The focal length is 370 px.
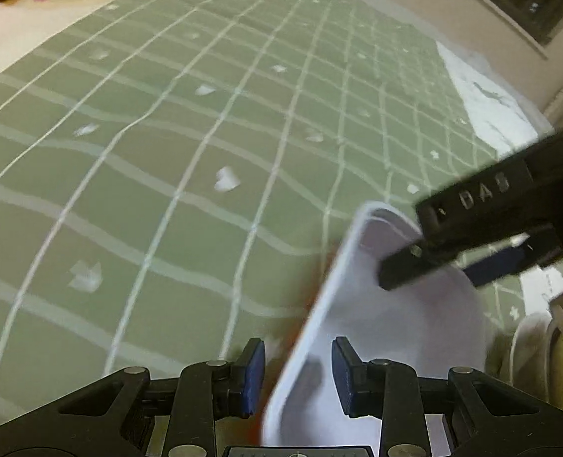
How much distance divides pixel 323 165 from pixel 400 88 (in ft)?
0.958

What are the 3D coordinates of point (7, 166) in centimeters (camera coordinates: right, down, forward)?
(-15.9, -3.9, 17.1)

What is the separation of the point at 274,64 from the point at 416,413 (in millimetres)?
369

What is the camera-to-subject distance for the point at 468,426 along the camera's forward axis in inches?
2.53

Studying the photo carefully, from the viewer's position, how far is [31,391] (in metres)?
0.119

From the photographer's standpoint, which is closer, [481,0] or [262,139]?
[262,139]

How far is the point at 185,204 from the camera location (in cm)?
21.1

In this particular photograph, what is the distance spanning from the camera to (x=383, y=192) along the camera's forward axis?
1.004 feet

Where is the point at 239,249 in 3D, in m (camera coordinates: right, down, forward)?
(-0.024, 0.011, 0.209)

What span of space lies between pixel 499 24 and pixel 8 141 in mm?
2375

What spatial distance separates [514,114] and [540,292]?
629mm

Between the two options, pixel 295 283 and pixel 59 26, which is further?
pixel 59 26

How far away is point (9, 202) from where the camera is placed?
16.0 centimetres

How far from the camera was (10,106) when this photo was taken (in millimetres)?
198

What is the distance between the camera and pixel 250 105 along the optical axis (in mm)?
302

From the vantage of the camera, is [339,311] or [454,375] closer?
[454,375]

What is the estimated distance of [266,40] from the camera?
0.403 metres

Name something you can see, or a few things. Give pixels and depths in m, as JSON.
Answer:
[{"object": "white square plate", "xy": [375, 326], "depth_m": 0.202}]
